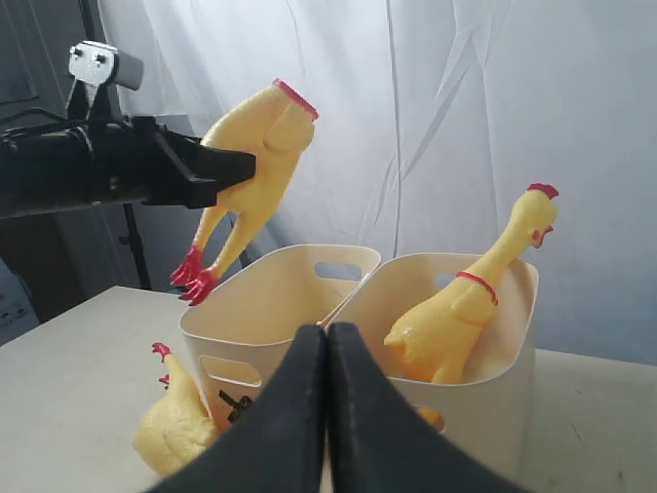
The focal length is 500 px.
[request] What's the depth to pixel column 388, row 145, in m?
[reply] Maybe 0.813m.
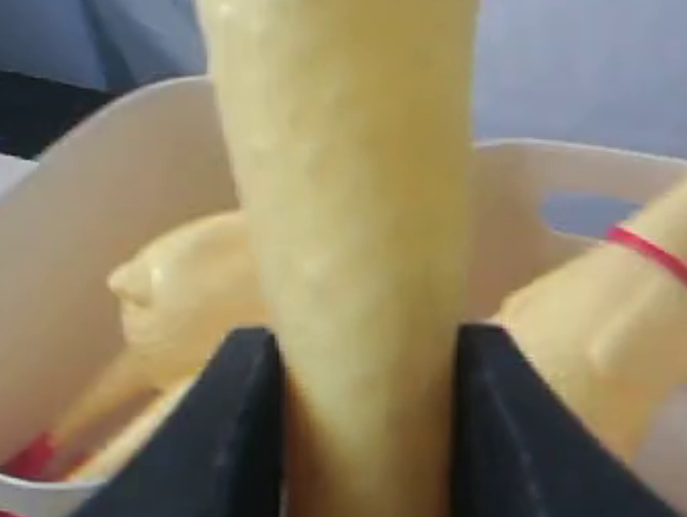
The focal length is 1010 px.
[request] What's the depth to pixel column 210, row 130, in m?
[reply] Maybe 0.575m.
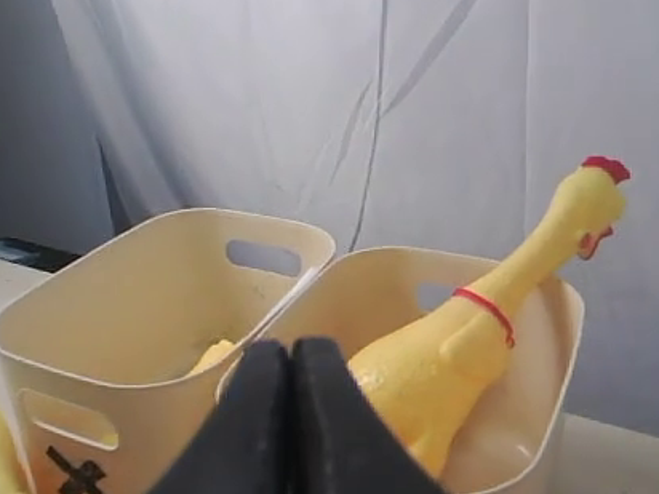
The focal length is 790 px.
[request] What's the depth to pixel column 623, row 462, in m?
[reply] Maybe 0.623m.
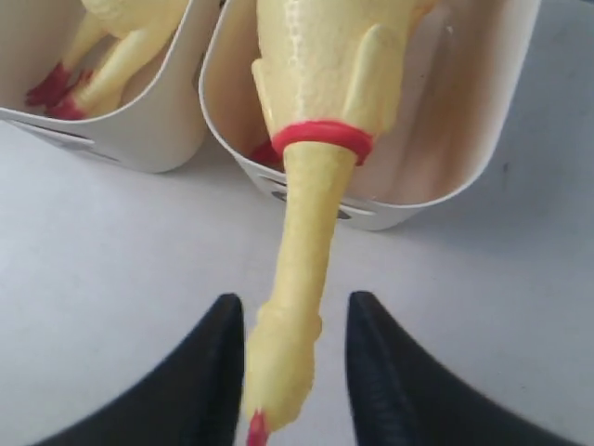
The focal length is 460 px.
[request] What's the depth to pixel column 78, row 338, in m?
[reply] Maybe 0.391m.
